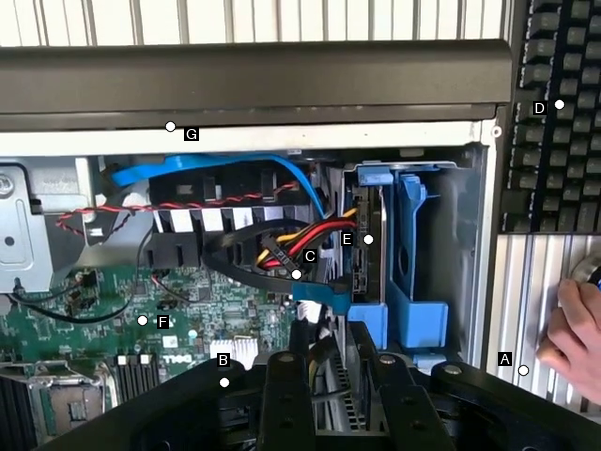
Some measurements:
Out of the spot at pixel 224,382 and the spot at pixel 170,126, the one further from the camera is the spot at pixel 170,126.
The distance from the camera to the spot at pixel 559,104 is 30.1cm.
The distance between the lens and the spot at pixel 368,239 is 19.6cm.
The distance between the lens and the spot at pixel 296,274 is 15.9cm.
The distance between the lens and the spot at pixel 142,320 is 34.5cm.
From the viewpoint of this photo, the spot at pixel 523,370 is 39.3cm away.
